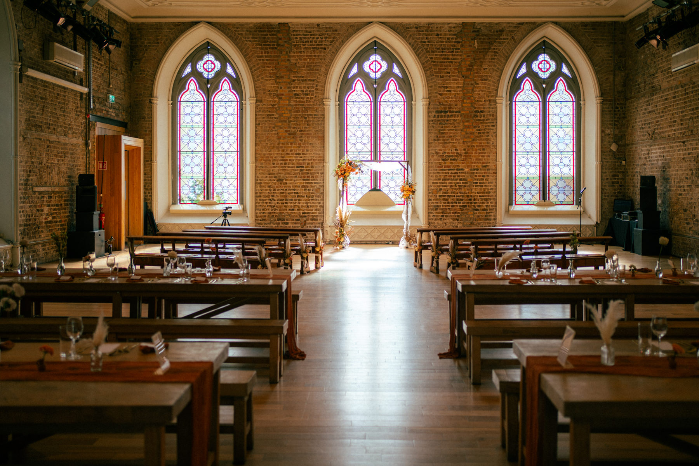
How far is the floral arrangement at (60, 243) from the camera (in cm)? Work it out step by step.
Edge pixels: (59, 233), (61, 258)
Real size ~ 22.9 cm
Size in pixels = sqrt((61 - 59)**2 + (258 - 233)**2) = 25 px
Focal length ~ 590 px
Distance = focal length * real size / size in pixels = 590 * 22.9 / 25 = 540.4 cm
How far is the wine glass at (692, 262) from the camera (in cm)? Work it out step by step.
Edge pixels: (691, 253), (691, 274)
Real size ~ 17.0 cm
Size in pixels = 274 - 253 = 21 px
Distance = focal length * real size / size in pixels = 590 * 17.0 / 21 = 477.6 cm
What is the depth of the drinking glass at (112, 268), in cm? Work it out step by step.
Edge pixels: (112, 255), (112, 280)
Real size ~ 19.8 cm
Size in pixels = 280 - 255 = 25 px
Distance = focal length * real size / size in pixels = 590 * 19.8 / 25 = 467.3 cm
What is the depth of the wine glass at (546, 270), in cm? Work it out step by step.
Edge pixels: (545, 258), (545, 280)
Real size ~ 17.5 cm
Size in pixels = 280 - 258 = 22 px
Distance = focal length * real size / size in pixels = 590 * 17.5 / 22 = 469.3 cm
